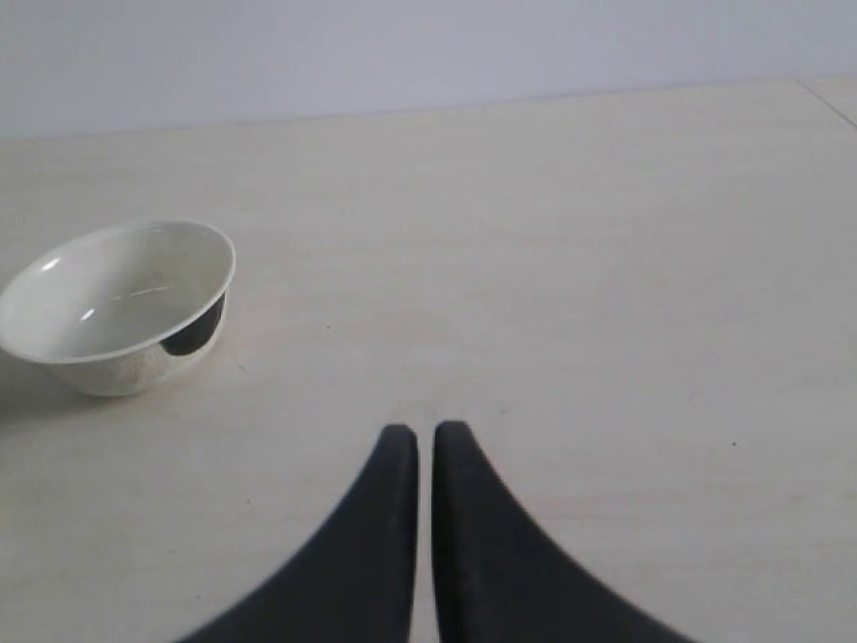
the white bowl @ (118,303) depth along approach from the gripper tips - 29 cm
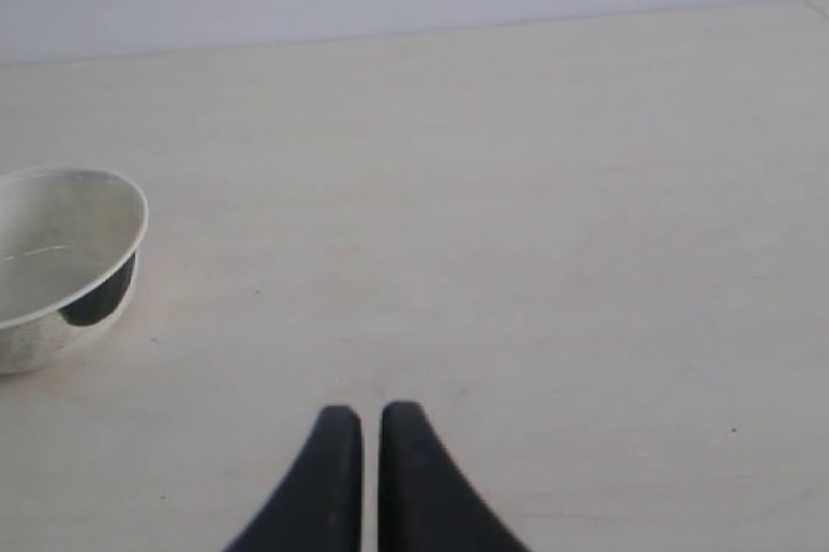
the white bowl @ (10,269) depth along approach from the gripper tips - 28 cm
